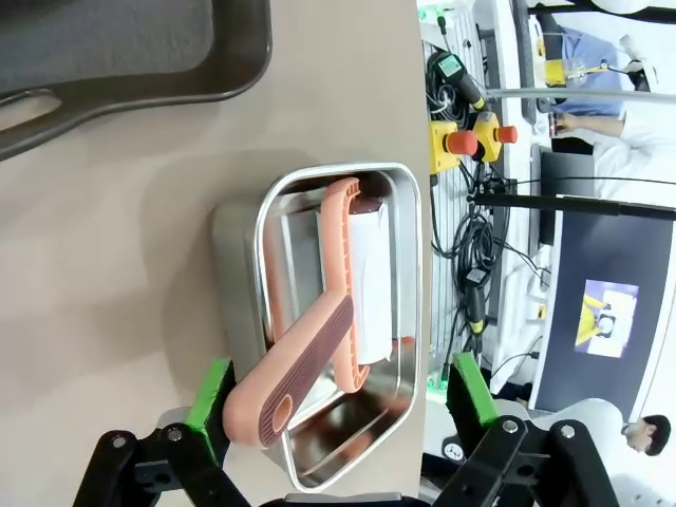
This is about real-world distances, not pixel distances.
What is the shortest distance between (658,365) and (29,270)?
1.197m

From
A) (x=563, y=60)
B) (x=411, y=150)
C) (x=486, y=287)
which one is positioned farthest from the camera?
(x=563, y=60)

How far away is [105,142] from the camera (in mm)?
143

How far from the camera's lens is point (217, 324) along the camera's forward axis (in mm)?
203

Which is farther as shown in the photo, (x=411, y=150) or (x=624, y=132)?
(x=624, y=132)

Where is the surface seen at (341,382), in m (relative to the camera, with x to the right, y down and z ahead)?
(0.003, 0.076, 0.227)

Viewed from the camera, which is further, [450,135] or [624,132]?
[624,132]

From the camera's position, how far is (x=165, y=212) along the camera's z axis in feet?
0.564

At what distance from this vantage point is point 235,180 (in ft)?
0.652

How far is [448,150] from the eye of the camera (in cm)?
54.6

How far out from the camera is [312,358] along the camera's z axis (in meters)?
0.161

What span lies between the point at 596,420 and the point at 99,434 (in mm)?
585

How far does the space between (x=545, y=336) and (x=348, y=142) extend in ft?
2.891

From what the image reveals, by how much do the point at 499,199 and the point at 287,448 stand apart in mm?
592

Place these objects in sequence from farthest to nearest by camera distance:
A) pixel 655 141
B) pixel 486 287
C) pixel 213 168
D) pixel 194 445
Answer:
1. pixel 655 141
2. pixel 486 287
3. pixel 213 168
4. pixel 194 445

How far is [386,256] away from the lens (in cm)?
23.7

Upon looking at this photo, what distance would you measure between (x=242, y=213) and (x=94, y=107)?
80mm

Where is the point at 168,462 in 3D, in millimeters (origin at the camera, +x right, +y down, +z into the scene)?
(-44, 53, 83)

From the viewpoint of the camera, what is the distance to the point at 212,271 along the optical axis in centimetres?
19.7

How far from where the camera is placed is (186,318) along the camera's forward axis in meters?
0.188

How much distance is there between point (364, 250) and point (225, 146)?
97 millimetres

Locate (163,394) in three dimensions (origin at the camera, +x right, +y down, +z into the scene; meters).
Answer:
(-0.092, 0.072, 0.181)

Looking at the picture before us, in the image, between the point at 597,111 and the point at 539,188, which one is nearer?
the point at 539,188
